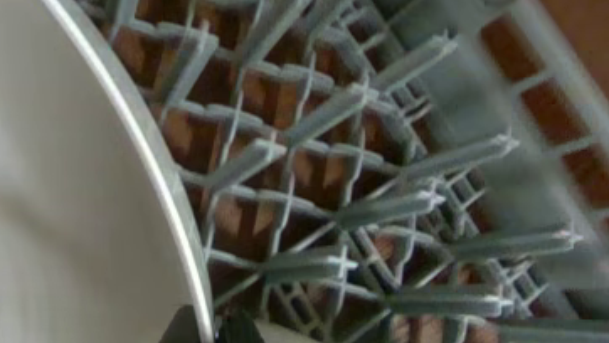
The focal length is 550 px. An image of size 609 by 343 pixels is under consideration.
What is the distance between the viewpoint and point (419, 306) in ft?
0.973

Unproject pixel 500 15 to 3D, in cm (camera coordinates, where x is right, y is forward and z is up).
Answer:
(10.2, 30.5, 8.3)

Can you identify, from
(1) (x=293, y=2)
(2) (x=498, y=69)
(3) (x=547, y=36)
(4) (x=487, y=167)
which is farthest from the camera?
(4) (x=487, y=167)

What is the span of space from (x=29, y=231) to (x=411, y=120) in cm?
27.2

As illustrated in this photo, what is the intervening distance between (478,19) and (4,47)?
0.273 m

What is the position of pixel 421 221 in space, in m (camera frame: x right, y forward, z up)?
(0.066, 0.335, -0.028)

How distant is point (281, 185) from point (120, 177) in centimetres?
20.7

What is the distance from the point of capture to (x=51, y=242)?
112 mm

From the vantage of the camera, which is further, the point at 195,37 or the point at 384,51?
the point at 384,51

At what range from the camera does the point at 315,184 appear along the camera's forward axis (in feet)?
1.050

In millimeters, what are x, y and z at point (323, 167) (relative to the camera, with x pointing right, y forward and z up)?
(10, 324, 3)

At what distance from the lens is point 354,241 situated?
0.317 meters

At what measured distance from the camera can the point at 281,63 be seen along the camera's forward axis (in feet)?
1.070

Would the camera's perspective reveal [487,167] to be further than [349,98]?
Yes

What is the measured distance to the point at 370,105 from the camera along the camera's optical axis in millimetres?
341

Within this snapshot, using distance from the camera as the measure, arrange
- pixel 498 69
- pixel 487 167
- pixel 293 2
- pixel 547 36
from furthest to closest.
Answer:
pixel 487 167
pixel 498 69
pixel 547 36
pixel 293 2

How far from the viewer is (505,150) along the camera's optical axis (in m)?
0.274

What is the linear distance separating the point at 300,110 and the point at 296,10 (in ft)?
0.247

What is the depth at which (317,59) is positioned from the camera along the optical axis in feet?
1.105

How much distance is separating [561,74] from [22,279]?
0.273m

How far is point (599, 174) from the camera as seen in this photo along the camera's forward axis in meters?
0.309

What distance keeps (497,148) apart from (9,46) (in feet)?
0.761

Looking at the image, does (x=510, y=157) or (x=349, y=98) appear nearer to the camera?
(x=349, y=98)
